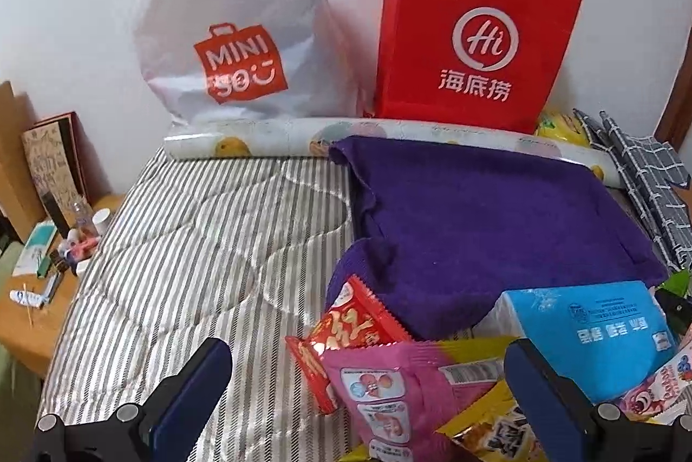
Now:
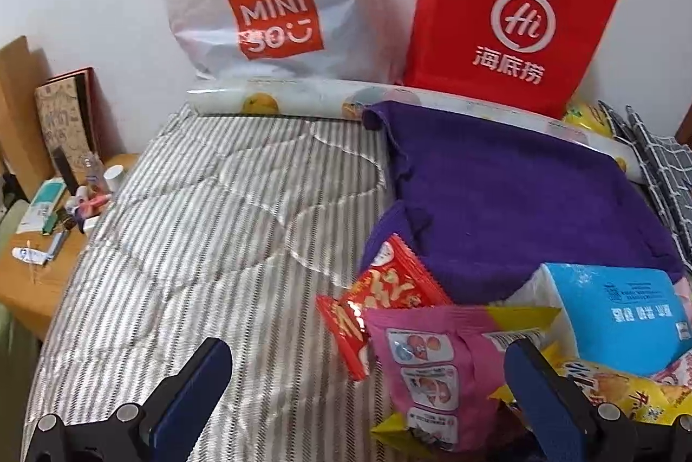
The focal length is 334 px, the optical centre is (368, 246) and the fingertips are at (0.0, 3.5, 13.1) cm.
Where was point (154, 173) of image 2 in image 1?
[135, 222]
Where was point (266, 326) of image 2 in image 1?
[242, 366]
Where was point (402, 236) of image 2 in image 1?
[360, 276]
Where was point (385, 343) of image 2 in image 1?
[341, 382]
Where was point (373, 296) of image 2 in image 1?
[333, 336]
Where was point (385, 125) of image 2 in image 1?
[349, 162]
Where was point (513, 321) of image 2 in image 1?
[469, 353]
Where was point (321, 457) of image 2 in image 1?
out of view
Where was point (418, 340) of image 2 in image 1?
[370, 378]
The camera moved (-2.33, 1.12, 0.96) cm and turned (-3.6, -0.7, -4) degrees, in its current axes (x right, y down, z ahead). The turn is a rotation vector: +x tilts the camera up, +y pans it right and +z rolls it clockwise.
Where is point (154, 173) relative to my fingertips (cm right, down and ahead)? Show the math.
In image 1: (135, 222)
Lens distortion: too large to triangulate
Depth by eye ≈ 26.2 cm
Right of the camera ≈ -20.2 cm
Down from the camera ≈ -6.9 cm
From the fingertips = (right, down, depth) - fingertips = (-20.2, -6.9, 26.2) - (0.0, 3.5, 13.1) = (-20.2, -10.4, 13.1) cm
Between the fingers? no
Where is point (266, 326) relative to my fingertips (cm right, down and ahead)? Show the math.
In image 1: (242, 366)
Lens distortion: too large to triangulate
Depth by eye ≈ 19.3 cm
Right of the camera ≈ -6.2 cm
Down from the camera ≈ 4.9 cm
From the fingertips = (right, down, depth) - fingertips = (-6.2, 4.9, 19.3) - (0.0, 3.5, 13.1) = (-6.2, 1.4, 6.2) cm
Between the fingers? no
